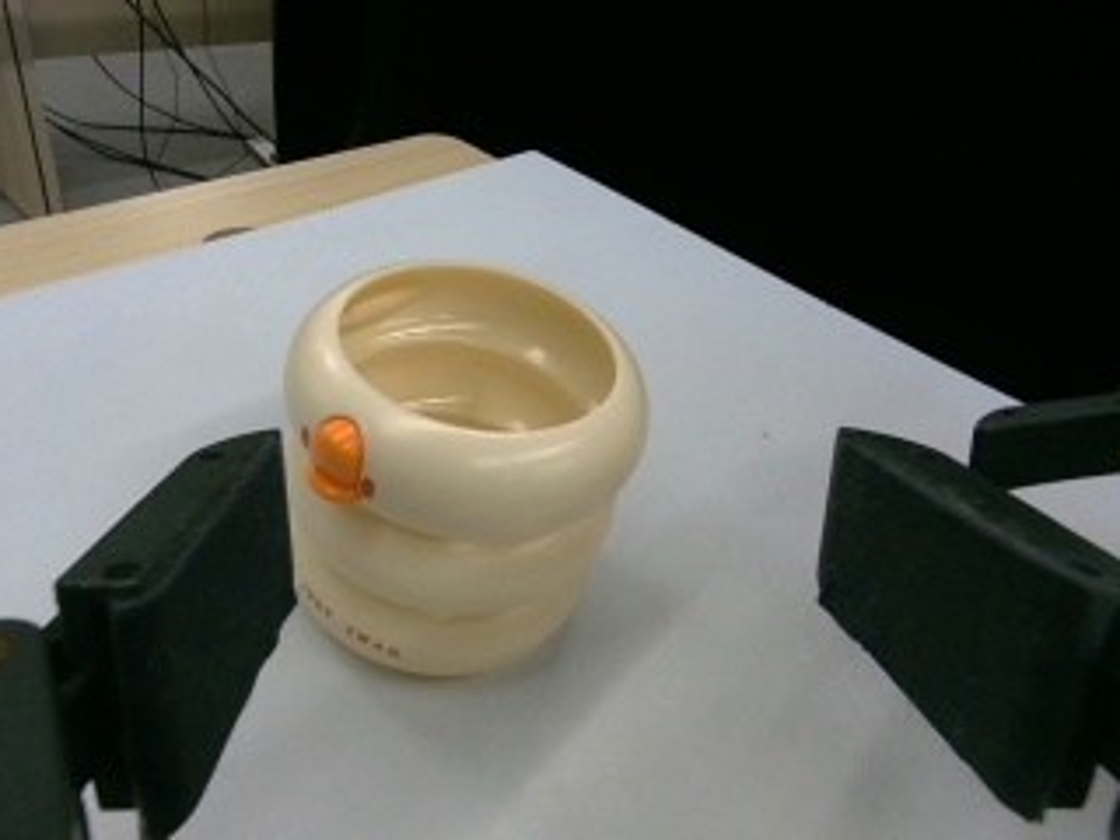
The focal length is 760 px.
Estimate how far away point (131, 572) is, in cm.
6.7
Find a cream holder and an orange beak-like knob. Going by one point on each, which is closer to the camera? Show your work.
Cream holder: at (467, 393), depth ≈ 25.0 cm
Orange beak-like knob: at (334, 442), depth ≈ 18.0 cm
Comparison: 18.0 < 25.0
Closer: orange beak-like knob
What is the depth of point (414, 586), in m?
0.203
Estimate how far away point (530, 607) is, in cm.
22.4
